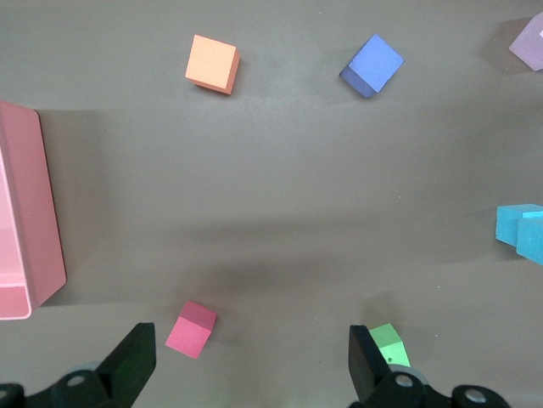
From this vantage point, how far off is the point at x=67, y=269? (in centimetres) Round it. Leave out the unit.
57
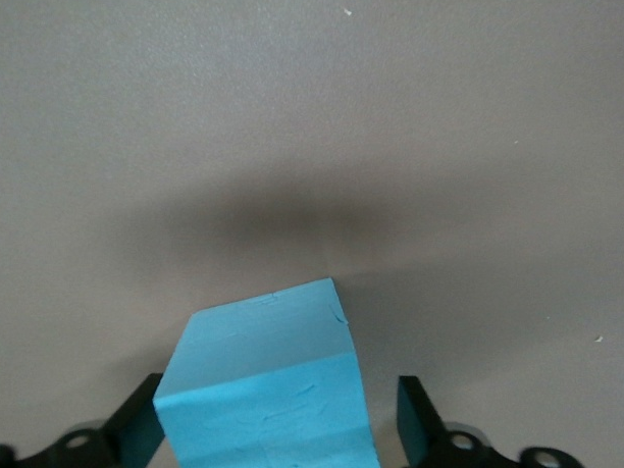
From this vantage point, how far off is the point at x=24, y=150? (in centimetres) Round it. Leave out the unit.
15
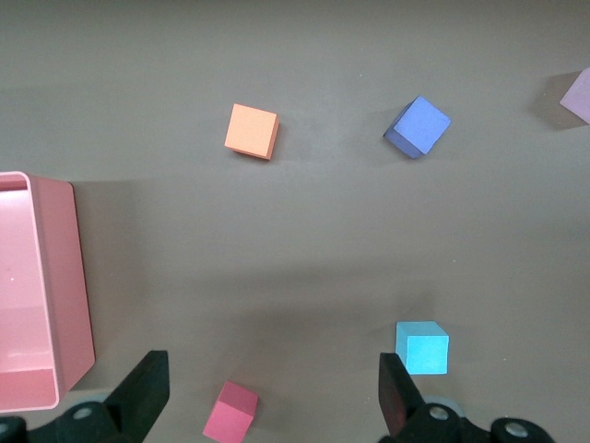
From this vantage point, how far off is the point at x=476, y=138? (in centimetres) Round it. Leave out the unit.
55
